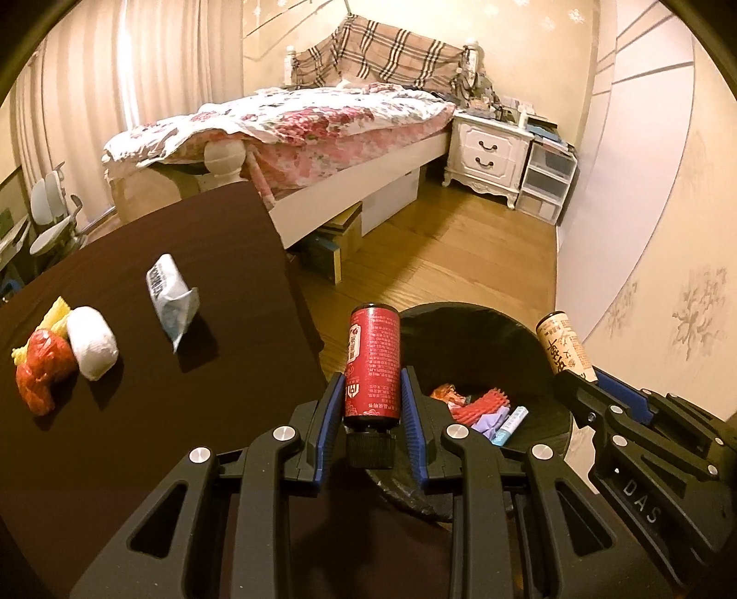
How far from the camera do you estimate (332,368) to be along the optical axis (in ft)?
2.69

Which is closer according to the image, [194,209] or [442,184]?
[194,209]

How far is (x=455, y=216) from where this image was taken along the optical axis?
1493 millimetres

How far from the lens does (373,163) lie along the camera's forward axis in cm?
100.6

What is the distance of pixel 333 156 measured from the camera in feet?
2.57

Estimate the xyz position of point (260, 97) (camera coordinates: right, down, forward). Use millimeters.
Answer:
(-875, -1696, 1651)

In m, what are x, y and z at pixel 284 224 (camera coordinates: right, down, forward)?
(-0.245, -0.246, 0.757)

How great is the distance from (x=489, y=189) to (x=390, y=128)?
3.248 ft

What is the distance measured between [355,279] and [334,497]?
1.00 metres

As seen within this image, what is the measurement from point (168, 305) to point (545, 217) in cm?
201.2

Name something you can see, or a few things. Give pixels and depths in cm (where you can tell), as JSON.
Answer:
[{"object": "yellow scrap", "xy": [57, 316]}, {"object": "bed", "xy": [295, 124], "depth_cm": 58.7}, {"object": "black-lined trash bin", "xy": [468, 345], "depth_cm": 37.2}, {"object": "red bottle", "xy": [373, 363], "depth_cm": 11.1}, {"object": "dark table", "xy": [137, 437]}, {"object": "white wad", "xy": [92, 343]}]

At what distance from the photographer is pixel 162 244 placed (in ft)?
0.79

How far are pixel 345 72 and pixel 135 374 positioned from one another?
8.626 feet

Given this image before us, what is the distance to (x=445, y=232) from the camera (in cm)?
136.2

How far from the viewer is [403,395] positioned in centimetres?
10.5

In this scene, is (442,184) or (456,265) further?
(442,184)

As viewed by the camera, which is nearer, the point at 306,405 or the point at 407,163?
the point at 306,405

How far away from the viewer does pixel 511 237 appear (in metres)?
1.38
